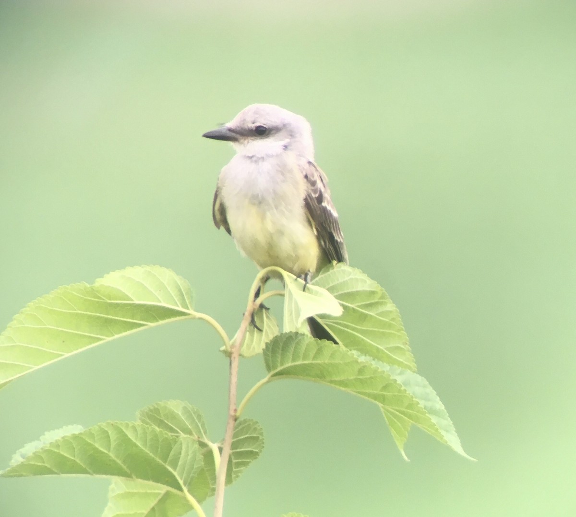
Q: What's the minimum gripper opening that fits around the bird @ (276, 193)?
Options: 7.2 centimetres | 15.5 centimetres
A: 7.2 centimetres
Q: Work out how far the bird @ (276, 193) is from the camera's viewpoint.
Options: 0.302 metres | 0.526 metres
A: 0.526 metres
